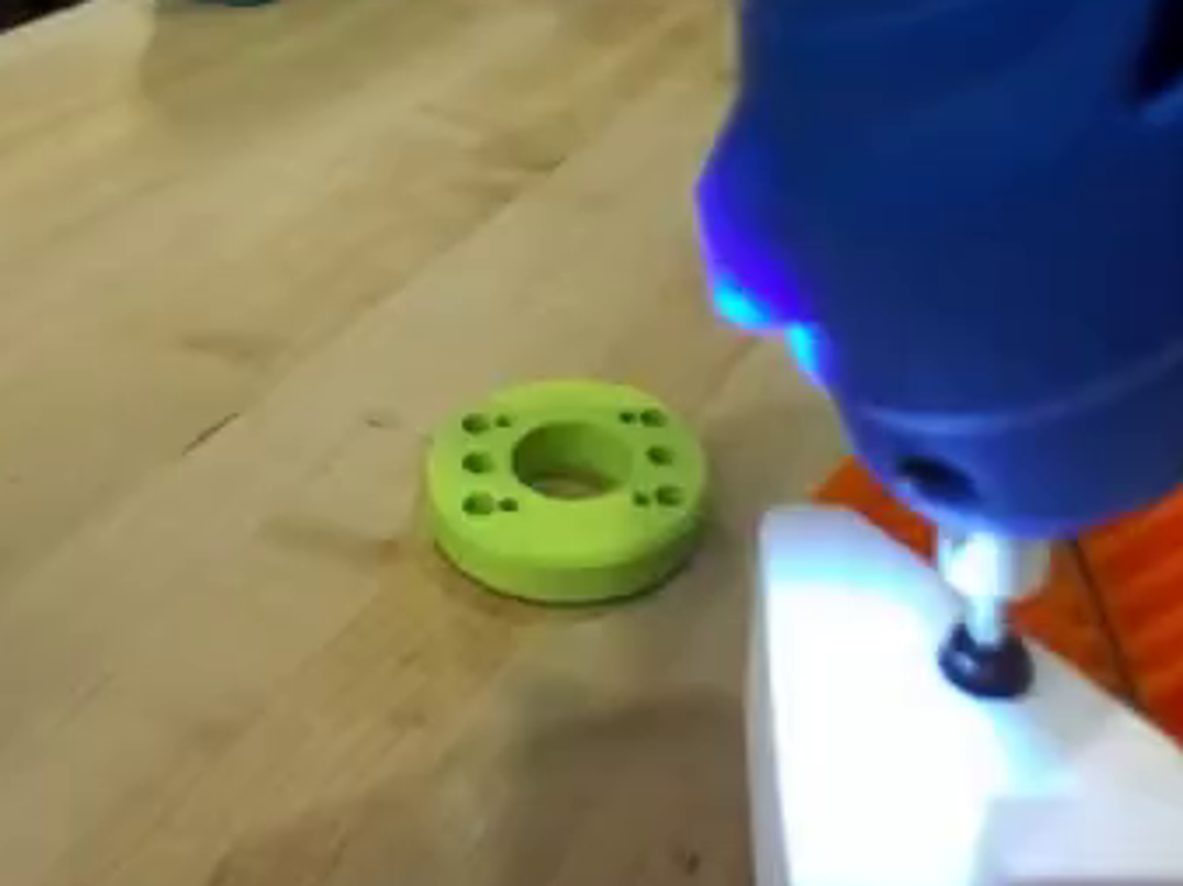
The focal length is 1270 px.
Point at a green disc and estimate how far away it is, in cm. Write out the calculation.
Location: (561, 464)
Edges: (428, 492), (701, 492)
Size in the image = 701 - 428 = 273 px
True size ≈ 8.2 cm
Depth = focal length · true size / size in the image = 1270 · 8.2 / 273 = 38.1 cm
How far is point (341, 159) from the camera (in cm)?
58.9
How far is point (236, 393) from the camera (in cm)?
44.4
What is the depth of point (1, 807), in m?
0.31
